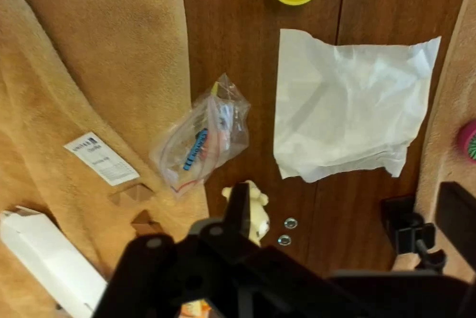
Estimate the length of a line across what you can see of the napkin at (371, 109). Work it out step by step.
True span: about 19.4 cm
Opposite edges: (275, 104), (426, 112)
Apparent span = sqrt((426 - 275)^2 + (112 - 104)^2) = 151 px
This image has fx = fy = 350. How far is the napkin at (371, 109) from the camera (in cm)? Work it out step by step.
Distance from the camera = focal length * true span / apparent span = 350 * 19.4 / 151 = 45.0 cm
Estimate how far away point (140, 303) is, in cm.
8.4
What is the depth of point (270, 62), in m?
0.426
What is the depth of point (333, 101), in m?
0.437
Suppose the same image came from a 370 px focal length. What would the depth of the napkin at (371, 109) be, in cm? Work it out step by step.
Distance from the camera = focal length * true span / apparent span = 370 * 19.4 / 151 = 47.5 cm
